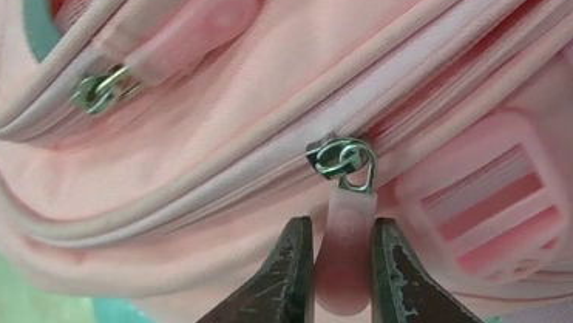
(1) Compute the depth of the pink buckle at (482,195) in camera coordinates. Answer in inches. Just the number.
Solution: 5.6
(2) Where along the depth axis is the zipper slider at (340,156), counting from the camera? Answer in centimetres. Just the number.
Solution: 13.1
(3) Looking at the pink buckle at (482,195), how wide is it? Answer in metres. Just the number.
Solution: 0.031
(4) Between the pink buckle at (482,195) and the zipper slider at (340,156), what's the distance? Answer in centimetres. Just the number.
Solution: 3.3
